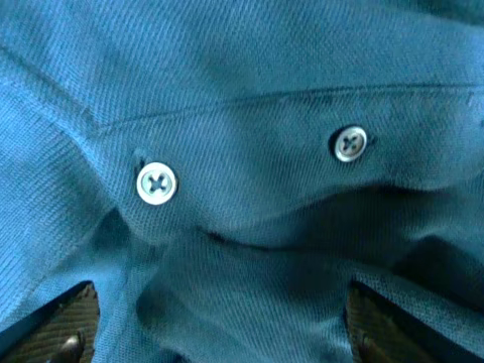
Q1. Where is the blue garment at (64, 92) left-right relative to the gripper fingers, and how far?
A1. Looks like 1.6 in to the left.

Q2. Determine the axial distance between the fingertips and the blue garment.
A2. Still 0.5 in.

